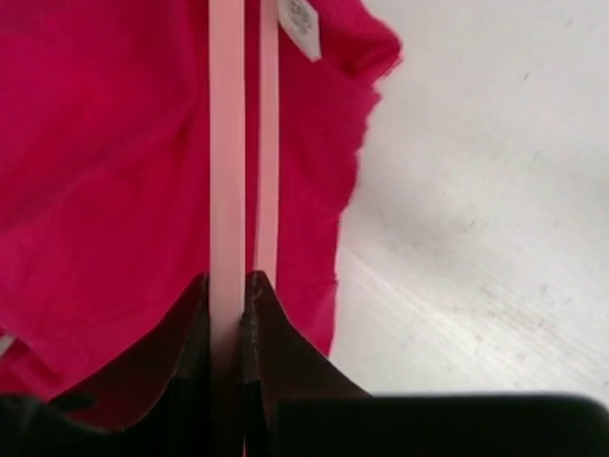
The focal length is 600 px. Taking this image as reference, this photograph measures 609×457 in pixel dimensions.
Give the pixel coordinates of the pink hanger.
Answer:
[229, 66]

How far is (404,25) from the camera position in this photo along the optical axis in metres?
0.360

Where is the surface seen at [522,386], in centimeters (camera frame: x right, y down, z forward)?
(11.4, 8.2, 32.7)

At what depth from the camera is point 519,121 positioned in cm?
35.2

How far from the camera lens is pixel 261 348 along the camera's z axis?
9.5 centimetres

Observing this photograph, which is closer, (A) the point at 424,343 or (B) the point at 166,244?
(B) the point at 166,244

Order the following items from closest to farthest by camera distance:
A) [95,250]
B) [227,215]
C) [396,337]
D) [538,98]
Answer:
1. [227,215]
2. [95,250]
3. [396,337]
4. [538,98]

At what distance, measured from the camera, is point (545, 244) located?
34.0 cm

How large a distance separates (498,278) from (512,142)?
7.8 cm

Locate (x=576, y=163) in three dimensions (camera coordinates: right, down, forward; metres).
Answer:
(0.152, -0.037, 0.349)

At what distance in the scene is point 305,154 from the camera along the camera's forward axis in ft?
0.978

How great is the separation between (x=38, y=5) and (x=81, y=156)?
3.35 inches

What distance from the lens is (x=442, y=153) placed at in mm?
347

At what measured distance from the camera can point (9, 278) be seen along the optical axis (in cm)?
27.2

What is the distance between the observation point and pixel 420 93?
0.353 metres

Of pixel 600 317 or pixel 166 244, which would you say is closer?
pixel 166 244

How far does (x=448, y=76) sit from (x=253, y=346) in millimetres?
295
